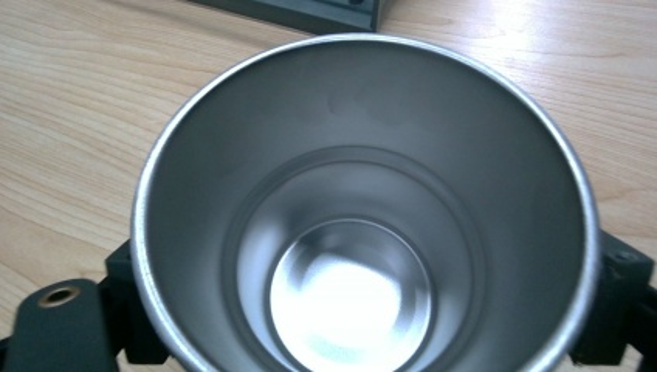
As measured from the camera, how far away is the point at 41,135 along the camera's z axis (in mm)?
185

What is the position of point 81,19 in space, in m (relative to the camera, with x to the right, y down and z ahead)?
(-0.178, -0.121, 0.241)

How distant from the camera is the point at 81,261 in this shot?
14.5 centimetres

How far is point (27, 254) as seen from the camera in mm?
148

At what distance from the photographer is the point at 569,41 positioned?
20.2cm

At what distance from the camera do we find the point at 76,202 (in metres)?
0.16

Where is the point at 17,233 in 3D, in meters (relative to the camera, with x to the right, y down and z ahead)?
(-0.143, 0.021, 0.154)

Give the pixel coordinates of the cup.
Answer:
(357, 233)

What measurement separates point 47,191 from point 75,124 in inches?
1.73

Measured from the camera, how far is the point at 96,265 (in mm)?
144

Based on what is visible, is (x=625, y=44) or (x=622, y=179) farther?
(x=625, y=44)

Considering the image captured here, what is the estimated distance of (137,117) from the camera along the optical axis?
0.619 feet

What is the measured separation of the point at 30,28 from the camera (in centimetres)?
23.9

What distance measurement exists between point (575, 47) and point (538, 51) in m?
0.02

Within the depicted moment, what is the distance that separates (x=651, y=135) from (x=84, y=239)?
27.2 centimetres

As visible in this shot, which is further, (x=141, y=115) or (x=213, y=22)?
(x=213, y=22)

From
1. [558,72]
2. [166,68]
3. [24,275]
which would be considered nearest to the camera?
[24,275]

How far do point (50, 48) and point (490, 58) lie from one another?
28.5cm
